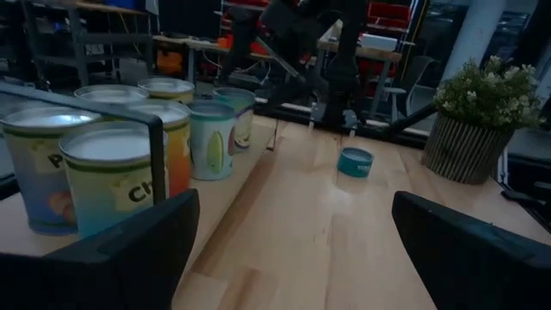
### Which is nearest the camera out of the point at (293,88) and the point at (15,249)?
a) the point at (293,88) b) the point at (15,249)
b

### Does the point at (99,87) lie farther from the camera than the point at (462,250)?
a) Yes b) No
a

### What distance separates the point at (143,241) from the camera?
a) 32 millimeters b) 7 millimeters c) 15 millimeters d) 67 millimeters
d

